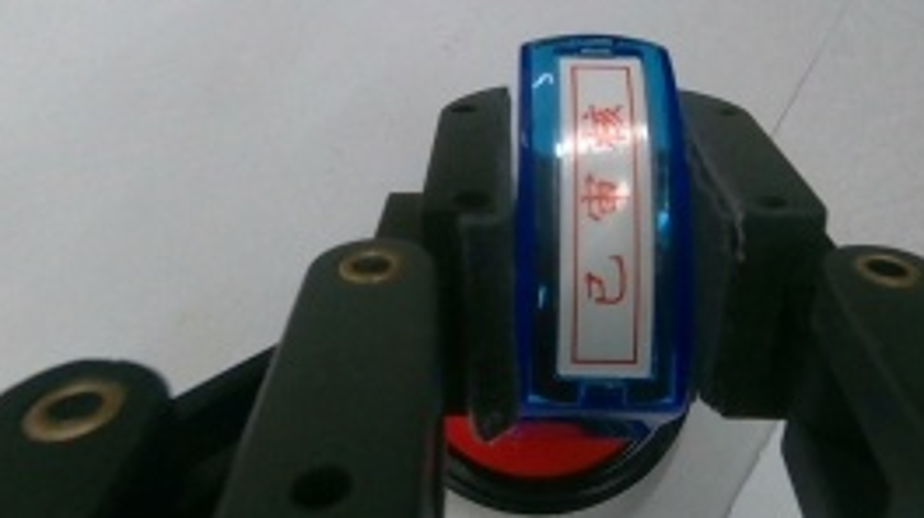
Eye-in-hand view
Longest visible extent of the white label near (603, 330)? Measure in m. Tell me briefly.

Measured end to end, the white label near (603, 330) is approximately 0.043m.

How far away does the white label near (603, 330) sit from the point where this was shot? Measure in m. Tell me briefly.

The range from the camera to the white label near (603, 330) is 0.097m.

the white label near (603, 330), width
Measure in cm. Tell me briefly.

The real-world width of the white label near (603, 330) is close to 1.1cm.

